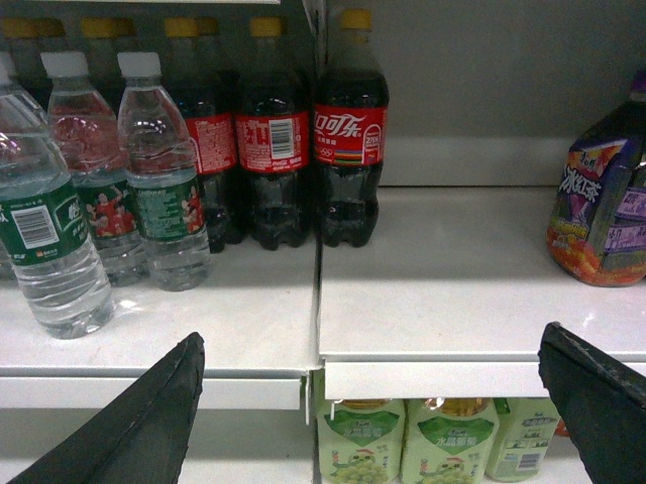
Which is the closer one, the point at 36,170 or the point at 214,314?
the point at 36,170

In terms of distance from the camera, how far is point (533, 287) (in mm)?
410

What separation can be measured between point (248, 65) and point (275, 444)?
0.470 metres

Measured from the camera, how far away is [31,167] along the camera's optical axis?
284 millimetres

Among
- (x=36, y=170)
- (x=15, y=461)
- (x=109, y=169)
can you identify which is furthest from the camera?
(x=15, y=461)

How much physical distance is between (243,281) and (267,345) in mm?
101

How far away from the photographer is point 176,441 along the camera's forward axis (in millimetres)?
83

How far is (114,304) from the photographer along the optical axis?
1.289 feet

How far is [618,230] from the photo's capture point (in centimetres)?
38.2

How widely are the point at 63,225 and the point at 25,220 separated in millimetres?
24

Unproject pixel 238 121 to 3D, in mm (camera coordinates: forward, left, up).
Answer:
(409, 94, 134)

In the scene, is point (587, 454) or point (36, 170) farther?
point (36, 170)

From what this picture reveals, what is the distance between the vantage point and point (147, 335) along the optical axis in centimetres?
35.9

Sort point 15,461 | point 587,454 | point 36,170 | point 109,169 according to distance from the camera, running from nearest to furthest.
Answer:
1. point 587,454
2. point 36,170
3. point 109,169
4. point 15,461

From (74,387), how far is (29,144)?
0.191m

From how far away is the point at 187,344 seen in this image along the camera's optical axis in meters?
0.091

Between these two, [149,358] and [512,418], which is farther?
[512,418]

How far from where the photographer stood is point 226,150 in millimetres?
428

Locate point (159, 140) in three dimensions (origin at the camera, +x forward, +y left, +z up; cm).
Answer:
(34.3, 14.7, 9.6)

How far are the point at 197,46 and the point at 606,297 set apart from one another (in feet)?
1.602

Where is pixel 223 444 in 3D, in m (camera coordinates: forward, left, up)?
(0.544, 0.146, -0.261)

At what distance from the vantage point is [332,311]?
0.374 metres

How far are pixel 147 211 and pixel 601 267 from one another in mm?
441
